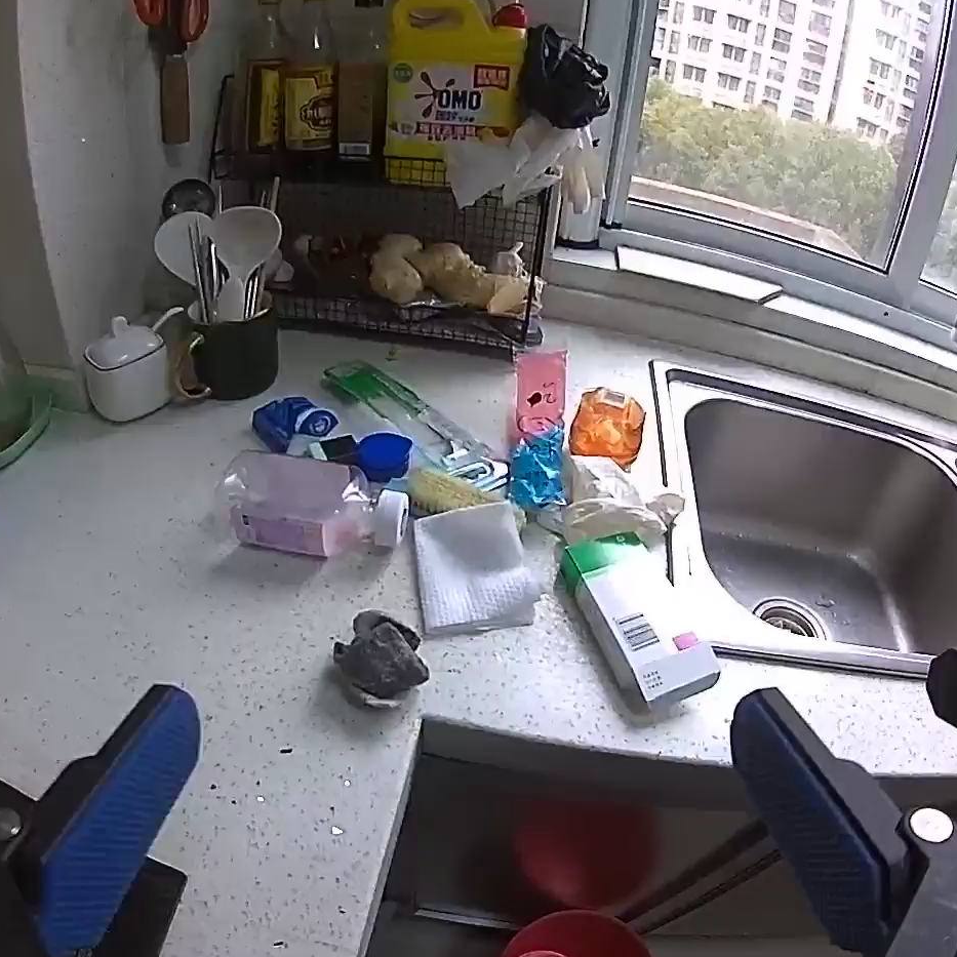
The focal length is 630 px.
Prompt: Judging by the image, how wide do you think the white cloth near column 476, row 583 is?
1: 7.3 cm
2: 4.5 cm
Response: 1

Prompt: Estimate how far from the lens the white cloth near column 476, row 583 is.
1: 22.2 cm
2: 41.0 cm
Response: 2

